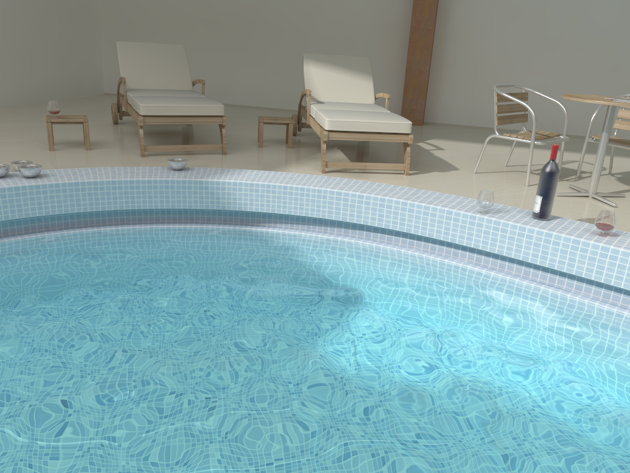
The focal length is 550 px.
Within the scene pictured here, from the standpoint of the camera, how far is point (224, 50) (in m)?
7.92

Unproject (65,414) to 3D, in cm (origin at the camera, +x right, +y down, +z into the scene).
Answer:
(-85, 61, 186)

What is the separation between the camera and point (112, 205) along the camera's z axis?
139 inches

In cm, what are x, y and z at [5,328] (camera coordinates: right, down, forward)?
(-133, 40, 236)

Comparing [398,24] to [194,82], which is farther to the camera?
[398,24]

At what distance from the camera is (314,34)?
24.8 ft

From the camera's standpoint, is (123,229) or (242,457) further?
(123,229)

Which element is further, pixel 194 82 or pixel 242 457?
pixel 194 82

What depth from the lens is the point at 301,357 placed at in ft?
7.47

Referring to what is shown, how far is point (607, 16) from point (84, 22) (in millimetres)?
7032

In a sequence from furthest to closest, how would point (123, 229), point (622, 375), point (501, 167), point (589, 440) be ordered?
point (501, 167)
point (123, 229)
point (622, 375)
point (589, 440)

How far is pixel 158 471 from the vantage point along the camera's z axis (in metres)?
1.64

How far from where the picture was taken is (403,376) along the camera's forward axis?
2190 millimetres

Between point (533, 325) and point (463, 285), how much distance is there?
0.49m

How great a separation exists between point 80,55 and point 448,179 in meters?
6.10

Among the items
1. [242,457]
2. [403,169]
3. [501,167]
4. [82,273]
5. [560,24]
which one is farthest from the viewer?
[560,24]

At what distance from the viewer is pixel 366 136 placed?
14.1ft

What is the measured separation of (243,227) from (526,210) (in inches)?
72.4

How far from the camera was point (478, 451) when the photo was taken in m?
1.81

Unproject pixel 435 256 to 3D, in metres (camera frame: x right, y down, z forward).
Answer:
(0.76, 0.13, 3.45)

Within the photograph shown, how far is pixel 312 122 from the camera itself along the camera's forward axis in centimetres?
489

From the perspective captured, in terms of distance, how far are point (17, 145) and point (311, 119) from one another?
8.32 feet

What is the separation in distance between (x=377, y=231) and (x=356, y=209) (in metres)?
0.23
